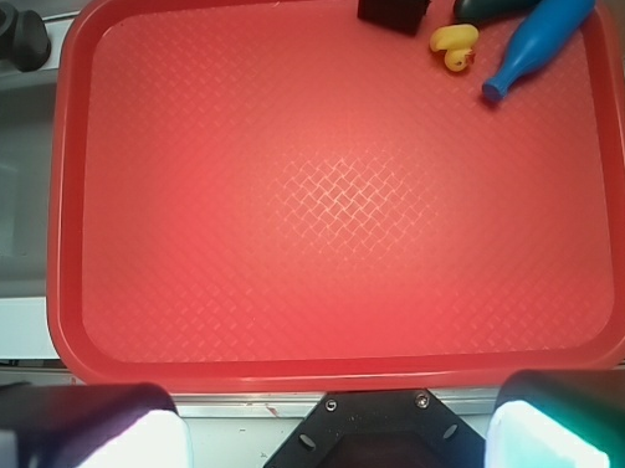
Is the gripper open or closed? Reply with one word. Open
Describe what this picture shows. A mostly empty red tray is seen from above, with a few small objects gathered near its top right corner and parts of a gripper at the bottom edge.
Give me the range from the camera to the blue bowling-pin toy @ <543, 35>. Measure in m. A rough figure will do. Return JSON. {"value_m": 0.28}
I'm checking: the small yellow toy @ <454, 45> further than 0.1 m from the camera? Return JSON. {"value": true}
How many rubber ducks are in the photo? Just one
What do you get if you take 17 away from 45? Taking 17 away from 45 leaves 28.
